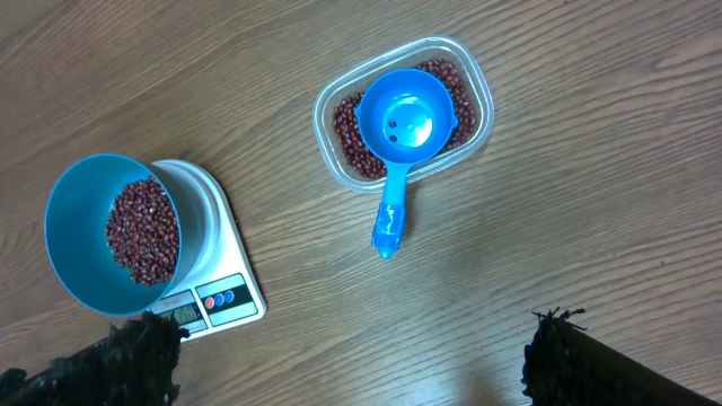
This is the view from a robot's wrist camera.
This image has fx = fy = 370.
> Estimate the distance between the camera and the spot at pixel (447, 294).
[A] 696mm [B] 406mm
B
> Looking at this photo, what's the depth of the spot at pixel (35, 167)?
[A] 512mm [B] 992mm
A
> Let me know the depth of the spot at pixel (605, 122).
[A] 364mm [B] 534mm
A
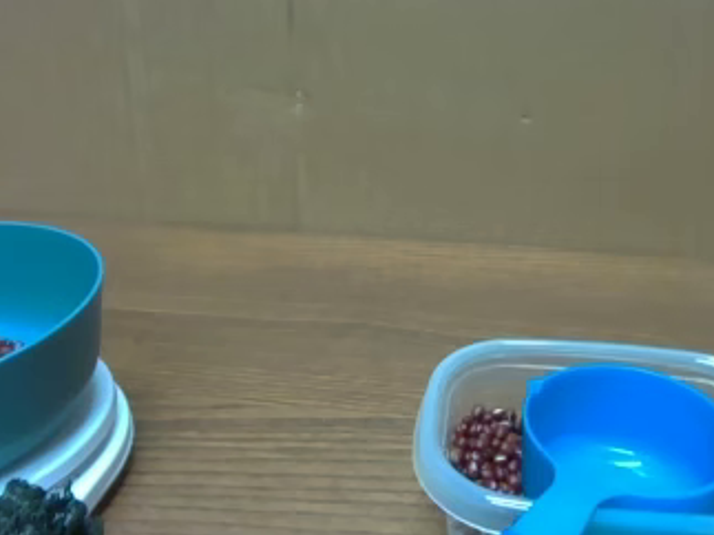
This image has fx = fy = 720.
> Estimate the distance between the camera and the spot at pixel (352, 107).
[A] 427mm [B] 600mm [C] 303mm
B
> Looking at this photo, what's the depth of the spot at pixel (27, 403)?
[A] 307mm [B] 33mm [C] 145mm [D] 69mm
A
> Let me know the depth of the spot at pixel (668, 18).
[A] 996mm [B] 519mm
B
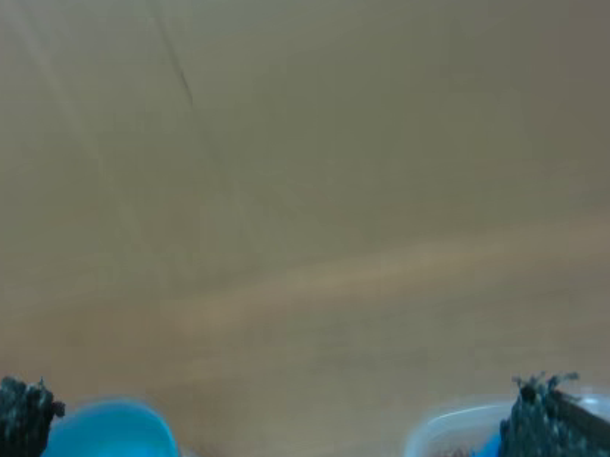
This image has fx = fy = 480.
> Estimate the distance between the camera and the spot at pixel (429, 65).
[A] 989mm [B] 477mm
B
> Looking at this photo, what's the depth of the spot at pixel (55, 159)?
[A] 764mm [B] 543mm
B
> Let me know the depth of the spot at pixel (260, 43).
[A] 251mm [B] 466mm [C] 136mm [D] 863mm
B
